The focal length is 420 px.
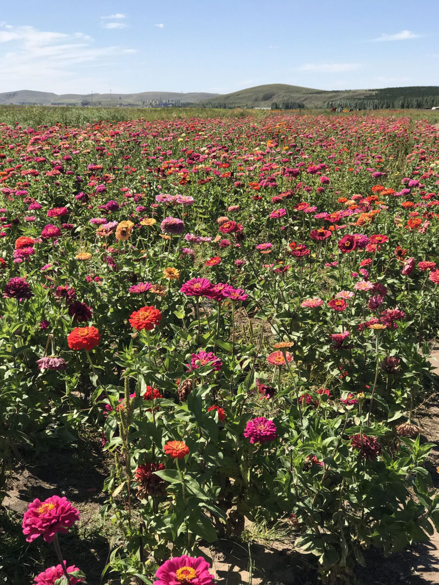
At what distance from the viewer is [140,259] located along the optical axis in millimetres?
4160

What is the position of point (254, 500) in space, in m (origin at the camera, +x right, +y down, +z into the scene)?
(0.18, 1.07, 2.15)

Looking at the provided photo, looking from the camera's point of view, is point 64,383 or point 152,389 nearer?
point 152,389

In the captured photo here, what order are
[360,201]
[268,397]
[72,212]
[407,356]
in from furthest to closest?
[72,212] > [360,201] > [407,356] > [268,397]

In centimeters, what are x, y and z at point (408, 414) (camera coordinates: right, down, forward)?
(137, 89, 304)

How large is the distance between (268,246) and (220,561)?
2600mm

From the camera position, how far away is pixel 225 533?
2334mm

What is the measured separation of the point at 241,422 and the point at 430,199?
5722mm

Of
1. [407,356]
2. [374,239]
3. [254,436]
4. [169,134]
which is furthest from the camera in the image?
[169,134]

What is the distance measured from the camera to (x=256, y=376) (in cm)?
254

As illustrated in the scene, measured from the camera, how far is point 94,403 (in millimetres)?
2514

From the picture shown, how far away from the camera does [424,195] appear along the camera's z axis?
6.44 m

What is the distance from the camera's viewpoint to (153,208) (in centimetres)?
671

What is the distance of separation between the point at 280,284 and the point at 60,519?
98.2 inches

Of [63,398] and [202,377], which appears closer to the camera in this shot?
[202,377]

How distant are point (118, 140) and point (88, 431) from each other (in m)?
10.5

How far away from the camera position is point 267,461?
7.04 ft

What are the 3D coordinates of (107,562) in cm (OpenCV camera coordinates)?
(-59, 142, 221)

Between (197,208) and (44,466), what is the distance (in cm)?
496

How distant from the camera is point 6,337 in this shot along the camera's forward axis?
2.72m

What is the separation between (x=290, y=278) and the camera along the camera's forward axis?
407cm

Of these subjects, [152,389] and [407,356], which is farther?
[407,356]

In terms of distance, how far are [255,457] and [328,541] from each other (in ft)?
1.64
